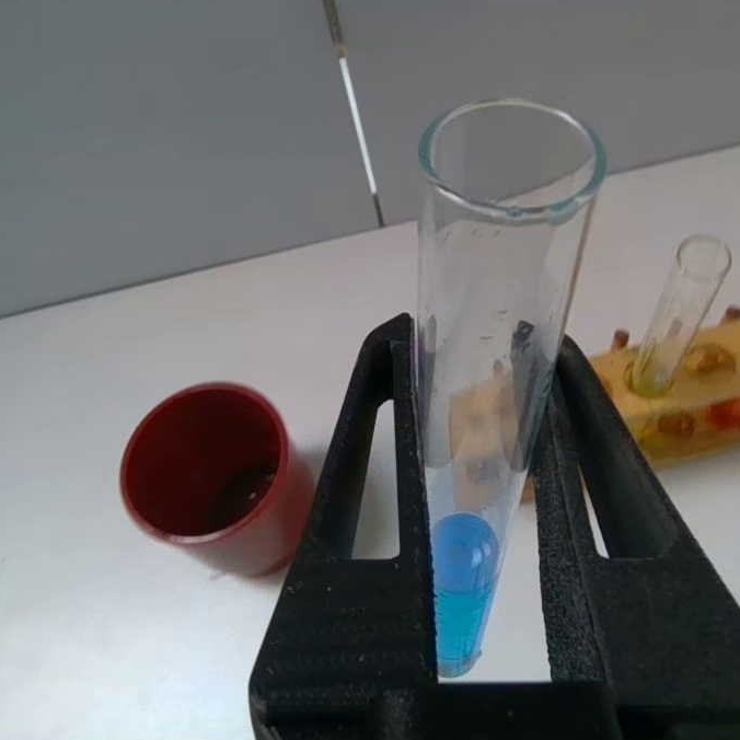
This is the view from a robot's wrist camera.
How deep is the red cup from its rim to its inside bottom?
~86 mm
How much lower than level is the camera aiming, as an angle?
~59°
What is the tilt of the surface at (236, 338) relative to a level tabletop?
~0°
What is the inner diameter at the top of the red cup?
~75 mm
